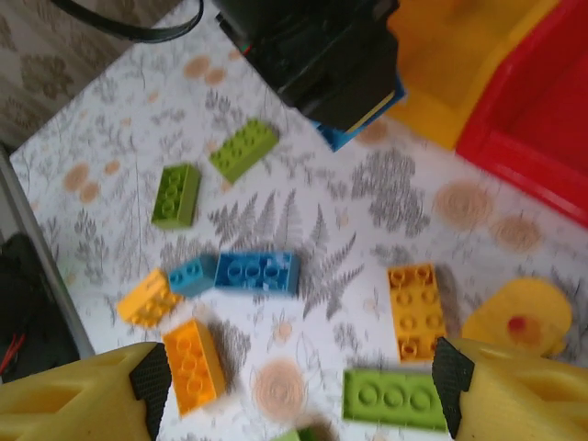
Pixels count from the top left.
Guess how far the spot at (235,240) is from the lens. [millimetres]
326 mm

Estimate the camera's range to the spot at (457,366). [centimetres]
8.1 cm

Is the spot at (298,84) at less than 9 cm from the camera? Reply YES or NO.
NO

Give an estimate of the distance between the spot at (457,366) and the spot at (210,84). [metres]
0.422 m

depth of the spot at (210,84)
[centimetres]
42.8 cm

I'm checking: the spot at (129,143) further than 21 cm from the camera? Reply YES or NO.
YES

